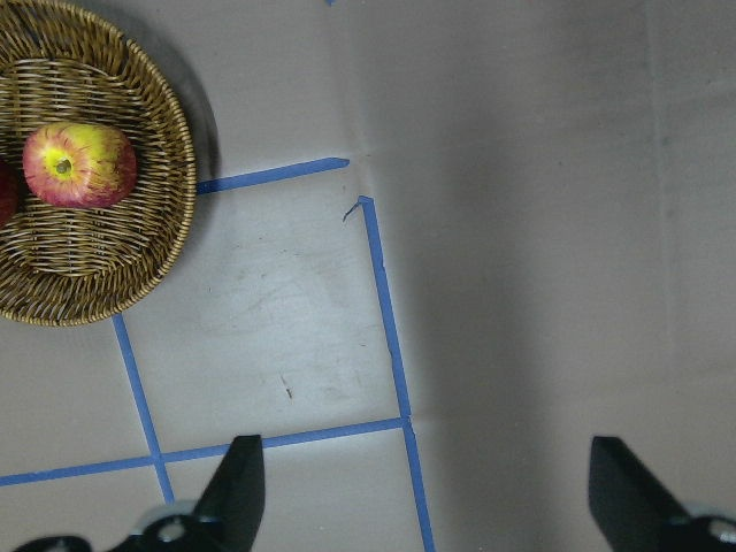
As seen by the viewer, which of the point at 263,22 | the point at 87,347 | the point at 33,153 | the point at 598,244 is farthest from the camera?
the point at 87,347

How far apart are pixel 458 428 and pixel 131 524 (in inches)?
12.89

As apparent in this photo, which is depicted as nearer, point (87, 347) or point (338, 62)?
point (338, 62)

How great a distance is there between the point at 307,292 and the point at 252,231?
0.069 m

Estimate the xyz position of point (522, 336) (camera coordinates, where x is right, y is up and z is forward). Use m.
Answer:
(0.129, -0.053, 0.460)

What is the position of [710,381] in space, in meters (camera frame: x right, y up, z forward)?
(0.294, -0.093, 0.463)

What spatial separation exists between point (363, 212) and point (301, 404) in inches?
7.16

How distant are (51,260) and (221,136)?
0.184 metres

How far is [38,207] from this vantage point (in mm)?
447

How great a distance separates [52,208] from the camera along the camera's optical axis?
17.57 inches

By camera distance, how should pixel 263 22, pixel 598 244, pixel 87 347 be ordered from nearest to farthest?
pixel 263 22 → pixel 598 244 → pixel 87 347

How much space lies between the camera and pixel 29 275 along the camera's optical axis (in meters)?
0.452

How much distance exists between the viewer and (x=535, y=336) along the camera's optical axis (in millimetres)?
460

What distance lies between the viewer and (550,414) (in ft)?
1.555

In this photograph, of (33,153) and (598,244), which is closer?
(33,153)

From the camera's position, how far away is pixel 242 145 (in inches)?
17.11

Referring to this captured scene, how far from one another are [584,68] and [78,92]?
40.2cm

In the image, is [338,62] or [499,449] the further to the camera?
[499,449]

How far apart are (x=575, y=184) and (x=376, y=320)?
0.199 m

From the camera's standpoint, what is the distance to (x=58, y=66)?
0.421 meters

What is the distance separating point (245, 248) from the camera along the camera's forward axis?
452mm

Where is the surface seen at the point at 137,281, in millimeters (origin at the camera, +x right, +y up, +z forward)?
(-194, -5, 437)

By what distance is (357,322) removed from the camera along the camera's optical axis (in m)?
0.462
